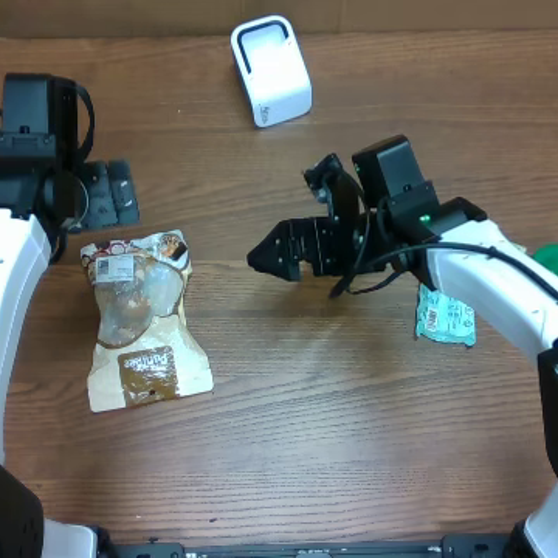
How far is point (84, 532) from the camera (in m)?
0.665
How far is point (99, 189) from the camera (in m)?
0.700
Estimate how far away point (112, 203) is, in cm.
70.2
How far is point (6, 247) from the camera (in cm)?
48.4
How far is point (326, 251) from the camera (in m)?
0.766
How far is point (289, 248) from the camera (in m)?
0.757
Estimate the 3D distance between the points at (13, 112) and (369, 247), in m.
0.372
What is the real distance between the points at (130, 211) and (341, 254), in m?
0.228
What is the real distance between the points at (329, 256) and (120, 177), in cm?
23.6
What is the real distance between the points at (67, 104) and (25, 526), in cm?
33.8
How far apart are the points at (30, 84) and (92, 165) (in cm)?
13.7
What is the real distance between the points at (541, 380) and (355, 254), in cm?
30.8
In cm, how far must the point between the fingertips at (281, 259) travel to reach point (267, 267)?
6.2
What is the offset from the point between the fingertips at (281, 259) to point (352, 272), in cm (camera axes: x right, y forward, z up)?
8.0, -6.2, -1.6
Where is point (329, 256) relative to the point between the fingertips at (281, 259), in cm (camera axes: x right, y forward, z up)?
5.2, -9.0, 0.1
